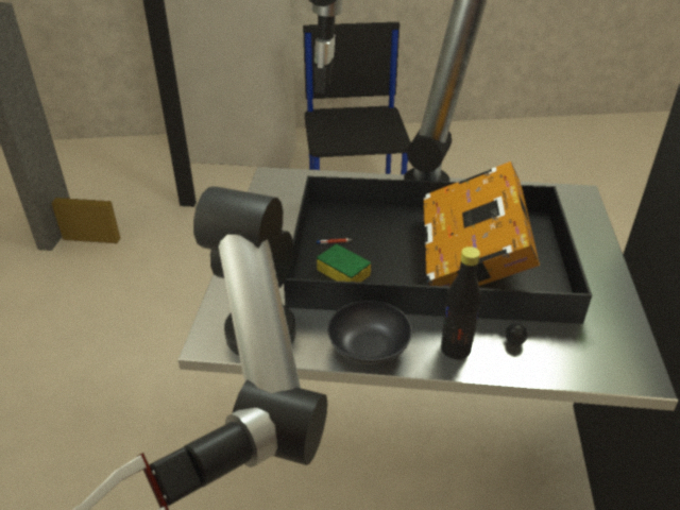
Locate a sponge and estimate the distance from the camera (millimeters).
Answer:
[343,265], 1397 millimeters

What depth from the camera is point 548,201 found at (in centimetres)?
160.1

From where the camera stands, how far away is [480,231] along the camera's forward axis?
135.8 cm

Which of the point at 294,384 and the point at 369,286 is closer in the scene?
the point at 294,384

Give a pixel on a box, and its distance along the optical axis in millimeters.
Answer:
(479, 224), 1374 millimeters

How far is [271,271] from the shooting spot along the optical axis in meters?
1.03

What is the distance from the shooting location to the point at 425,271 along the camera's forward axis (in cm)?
143.7

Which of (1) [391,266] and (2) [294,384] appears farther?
(1) [391,266]

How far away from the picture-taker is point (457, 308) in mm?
1160

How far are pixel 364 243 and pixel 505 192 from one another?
334mm

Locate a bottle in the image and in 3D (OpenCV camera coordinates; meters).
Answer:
(462, 308), at (0.216, 0.094, 1.156)

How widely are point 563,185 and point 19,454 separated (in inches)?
72.93

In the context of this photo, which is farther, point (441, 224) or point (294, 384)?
point (441, 224)

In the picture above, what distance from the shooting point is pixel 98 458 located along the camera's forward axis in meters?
2.10

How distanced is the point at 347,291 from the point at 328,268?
0.376ft

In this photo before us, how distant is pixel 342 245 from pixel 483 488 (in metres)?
0.99

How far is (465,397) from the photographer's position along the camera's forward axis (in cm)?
229.0

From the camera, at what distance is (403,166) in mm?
2830

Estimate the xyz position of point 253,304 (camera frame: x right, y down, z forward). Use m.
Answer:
(-0.130, 0.074, 0.990)

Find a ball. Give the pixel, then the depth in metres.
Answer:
(516, 334), 1.235 metres

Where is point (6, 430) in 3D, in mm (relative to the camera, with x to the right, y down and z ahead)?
(-1106, 584, 2182)
